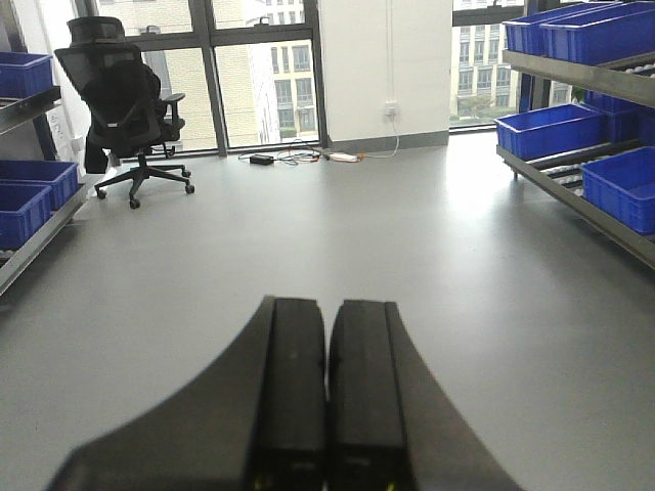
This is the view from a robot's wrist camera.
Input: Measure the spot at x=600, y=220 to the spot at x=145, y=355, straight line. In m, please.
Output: About 1.75 metres.
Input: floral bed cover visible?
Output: No.
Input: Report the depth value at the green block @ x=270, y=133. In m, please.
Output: I can't tell, because I don't see any green block.
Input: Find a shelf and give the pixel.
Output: x=583, y=80
